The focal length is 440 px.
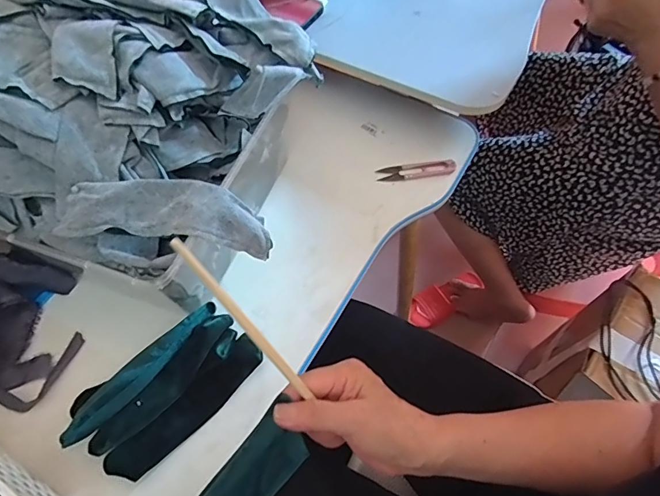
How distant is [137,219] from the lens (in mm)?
387

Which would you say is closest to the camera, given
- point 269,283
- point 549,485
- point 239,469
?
point 239,469

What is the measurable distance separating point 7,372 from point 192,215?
288 millimetres

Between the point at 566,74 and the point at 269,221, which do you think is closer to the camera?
the point at 269,221

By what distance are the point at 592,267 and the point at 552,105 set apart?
1.143 feet

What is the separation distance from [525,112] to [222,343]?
834 mm

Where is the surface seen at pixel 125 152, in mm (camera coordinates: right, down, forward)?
(-184, -85, 395)

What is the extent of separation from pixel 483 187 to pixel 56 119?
73.5cm

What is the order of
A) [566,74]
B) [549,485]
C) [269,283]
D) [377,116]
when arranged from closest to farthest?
[549,485]
[269,283]
[377,116]
[566,74]

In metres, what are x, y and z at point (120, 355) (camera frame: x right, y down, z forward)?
(-0.221, 0.113, 0.466)

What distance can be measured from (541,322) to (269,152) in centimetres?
88.6

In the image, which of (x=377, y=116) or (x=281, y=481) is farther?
(x=377, y=116)

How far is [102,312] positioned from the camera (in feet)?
1.605

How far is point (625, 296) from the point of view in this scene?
0.694m

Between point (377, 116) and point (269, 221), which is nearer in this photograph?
point (269, 221)

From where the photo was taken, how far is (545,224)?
0.824 m

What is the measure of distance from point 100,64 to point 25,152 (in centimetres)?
9.9

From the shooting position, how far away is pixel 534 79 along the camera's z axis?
3.036 feet

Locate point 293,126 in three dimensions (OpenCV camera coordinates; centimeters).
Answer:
(-5.1, -17.1, 61.4)

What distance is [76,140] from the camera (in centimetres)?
38.1

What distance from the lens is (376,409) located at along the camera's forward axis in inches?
12.15

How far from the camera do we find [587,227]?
2.621 feet

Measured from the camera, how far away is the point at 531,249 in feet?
2.902
